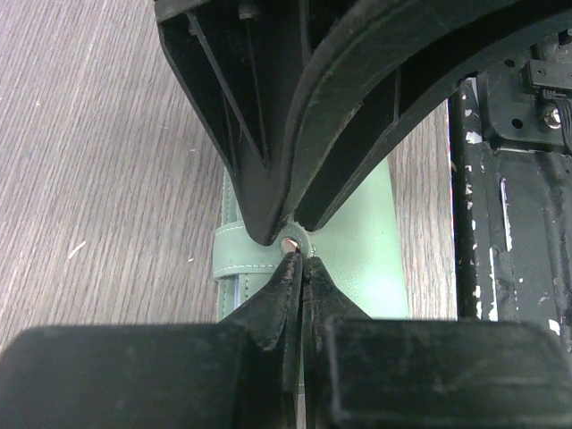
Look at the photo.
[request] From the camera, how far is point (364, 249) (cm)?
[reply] approximately 15.9 centimeters
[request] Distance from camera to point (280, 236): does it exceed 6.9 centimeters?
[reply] yep
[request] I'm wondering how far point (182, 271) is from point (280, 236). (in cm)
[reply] approximately 5.3 centimeters
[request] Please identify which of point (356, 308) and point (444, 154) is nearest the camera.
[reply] point (356, 308)
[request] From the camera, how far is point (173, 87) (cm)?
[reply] approximately 21.1 centimeters
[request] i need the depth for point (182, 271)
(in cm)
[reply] approximately 17.7 centimeters
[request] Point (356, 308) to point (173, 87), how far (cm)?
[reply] approximately 16.9 centimeters
